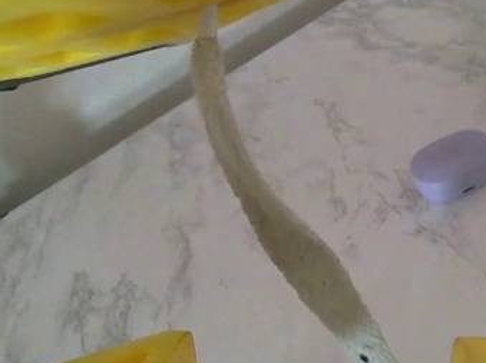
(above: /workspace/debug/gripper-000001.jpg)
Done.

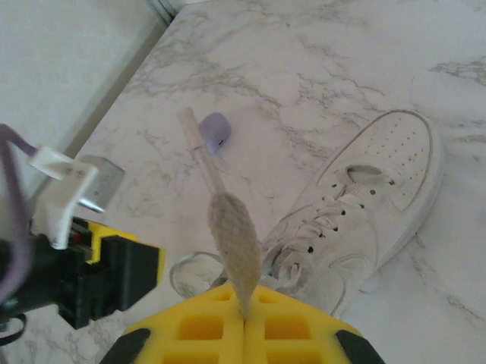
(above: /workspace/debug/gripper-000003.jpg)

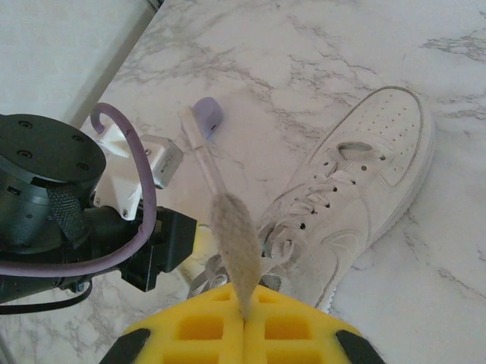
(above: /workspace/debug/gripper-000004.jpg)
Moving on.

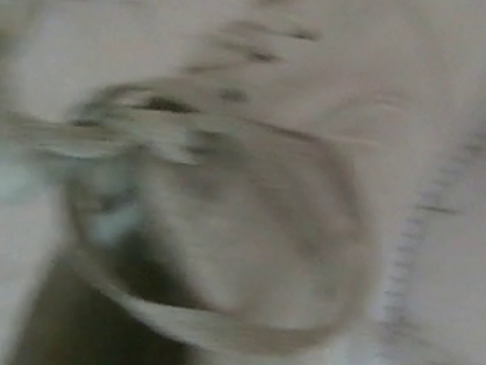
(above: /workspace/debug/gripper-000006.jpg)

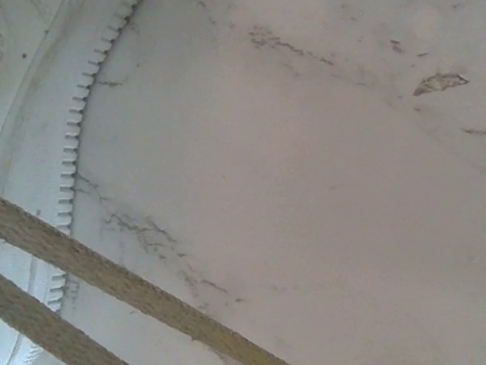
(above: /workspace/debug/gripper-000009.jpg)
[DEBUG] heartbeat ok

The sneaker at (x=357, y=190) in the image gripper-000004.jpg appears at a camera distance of 20 centimeters.
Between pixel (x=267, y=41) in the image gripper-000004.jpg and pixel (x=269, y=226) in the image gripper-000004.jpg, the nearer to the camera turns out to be pixel (x=269, y=226) in the image gripper-000004.jpg.
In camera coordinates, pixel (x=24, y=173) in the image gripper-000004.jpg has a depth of 14 centimeters.
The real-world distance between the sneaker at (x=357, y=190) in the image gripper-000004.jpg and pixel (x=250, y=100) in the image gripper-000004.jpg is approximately 23 centimeters.
